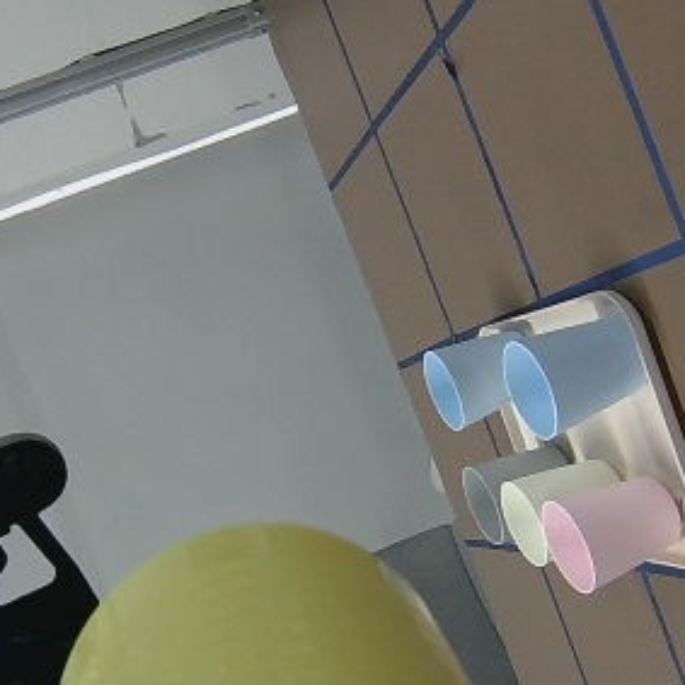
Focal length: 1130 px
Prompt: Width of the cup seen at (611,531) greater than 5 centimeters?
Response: Yes

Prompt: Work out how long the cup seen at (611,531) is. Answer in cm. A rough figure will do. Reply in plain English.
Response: around 10 centimeters

